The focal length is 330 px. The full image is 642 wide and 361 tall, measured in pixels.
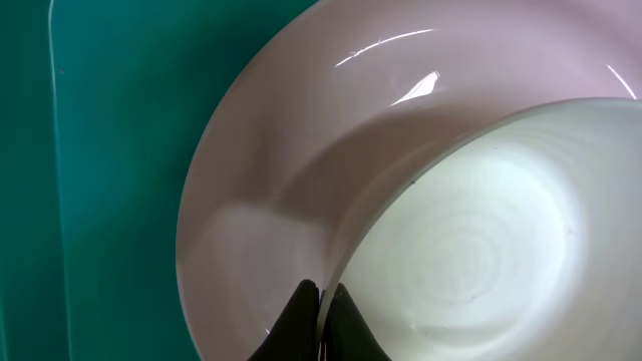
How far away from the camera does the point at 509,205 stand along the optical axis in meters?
0.119

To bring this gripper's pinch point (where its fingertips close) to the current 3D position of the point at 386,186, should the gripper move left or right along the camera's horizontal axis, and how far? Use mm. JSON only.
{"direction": "right", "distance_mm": 24}

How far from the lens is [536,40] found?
10.6 centimetres

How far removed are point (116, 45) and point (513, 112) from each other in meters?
0.134

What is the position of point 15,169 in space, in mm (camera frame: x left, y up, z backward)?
(100, 4, -106)

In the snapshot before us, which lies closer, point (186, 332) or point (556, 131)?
point (556, 131)

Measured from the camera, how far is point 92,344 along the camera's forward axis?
130mm

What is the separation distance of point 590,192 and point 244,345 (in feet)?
0.455

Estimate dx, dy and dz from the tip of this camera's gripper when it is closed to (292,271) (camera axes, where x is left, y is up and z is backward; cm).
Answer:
(1.0, 0.1, -2.5)

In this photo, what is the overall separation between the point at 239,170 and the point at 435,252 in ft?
0.252

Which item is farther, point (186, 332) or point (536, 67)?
point (186, 332)

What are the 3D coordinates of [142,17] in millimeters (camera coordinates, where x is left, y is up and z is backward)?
(57, 52, -103)

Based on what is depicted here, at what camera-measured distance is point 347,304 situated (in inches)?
3.04

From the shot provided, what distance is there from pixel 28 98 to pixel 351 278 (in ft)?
0.405

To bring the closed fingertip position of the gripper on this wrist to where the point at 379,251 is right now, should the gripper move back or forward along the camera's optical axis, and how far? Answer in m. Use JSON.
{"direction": "forward", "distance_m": 0.024}

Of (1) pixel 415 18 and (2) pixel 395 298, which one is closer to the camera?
(1) pixel 415 18

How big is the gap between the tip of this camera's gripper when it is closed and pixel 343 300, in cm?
1.8

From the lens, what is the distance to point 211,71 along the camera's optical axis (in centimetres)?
10.8

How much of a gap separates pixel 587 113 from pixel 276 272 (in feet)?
0.392

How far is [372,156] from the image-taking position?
0.114m

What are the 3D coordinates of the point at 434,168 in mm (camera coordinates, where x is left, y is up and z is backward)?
(-39, 4, -114)

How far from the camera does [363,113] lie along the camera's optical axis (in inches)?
4.35

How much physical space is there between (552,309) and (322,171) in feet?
0.348

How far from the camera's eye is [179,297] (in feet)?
0.417

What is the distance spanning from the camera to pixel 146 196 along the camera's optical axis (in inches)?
4.60
